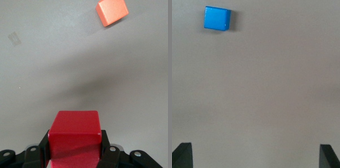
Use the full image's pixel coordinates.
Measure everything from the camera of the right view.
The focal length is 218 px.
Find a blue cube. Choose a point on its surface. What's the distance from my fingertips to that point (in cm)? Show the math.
Where the fingertips would meet: at (258, 149), depth ≈ 16.4 cm
Blue cube: at (217, 18), depth ≈ 49.1 cm
Ahead = object depth - fingertip depth = 49.1 - 16.4 = 32.7 cm
Right of the fingertips ≈ -11.4 cm
Down from the fingertips ≈ -17.8 cm
Straight-line distance = √(ahead² + right² + down²) = √(32.7² + (-11.4)² + (-17.8)²) = 38.9 cm
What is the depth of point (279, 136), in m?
0.615
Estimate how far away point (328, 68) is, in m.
0.562
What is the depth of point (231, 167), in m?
0.645
